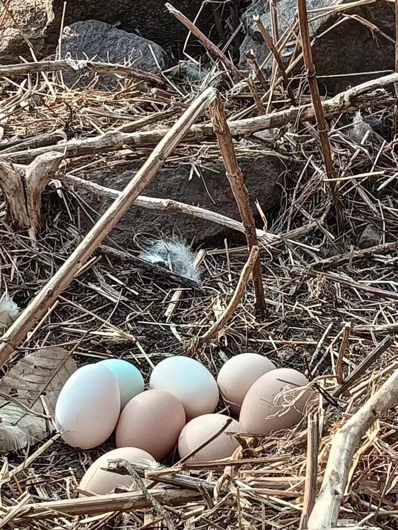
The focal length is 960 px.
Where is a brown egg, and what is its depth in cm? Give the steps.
Position in the image: (109, 478)
Endpoints: (79, 494), (145, 451)
Span in pixels = √((145 - 79)² + (494 - 451)²) = 79 px
Real span ≈ 4.9 cm
Depth = focal length × real span / span in pixels = 960 × 4.9 / 79 = 59.5 cm
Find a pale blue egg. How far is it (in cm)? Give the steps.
Position in the image: (125, 378)
Endpoints: (113, 359), (135, 395)
Span in pixels = √((135 - 113)² + (395 - 359)²) = 42 px
Real span ≈ 3.0 cm
Depth = focal length × real span / span in pixels = 960 × 3.0 / 42 = 68.6 cm
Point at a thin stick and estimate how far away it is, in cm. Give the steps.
Position in the image: (238, 193)
Endpoints: (217, 96), (264, 311)
Span in pixels = √((264 - 217)² + (311 - 96)²) = 220 px
Real span ≈ 15.9 cm
Depth = focal length × real span / span in pixels = 960 × 15.9 / 220 = 69.4 cm
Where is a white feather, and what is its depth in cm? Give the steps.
Position in the image: (172, 256)
Endpoints: (146, 243), (199, 273)
Span in pixels = √((199 - 146)² + (273 - 243)²) = 61 px
Real span ≈ 5.4 cm
Depth = focal length × real span / span in pixels = 960 × 5.4 / 61 = 85.0 cm
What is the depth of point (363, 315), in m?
0.77
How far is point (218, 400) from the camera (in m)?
0.69
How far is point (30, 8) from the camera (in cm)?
116.6
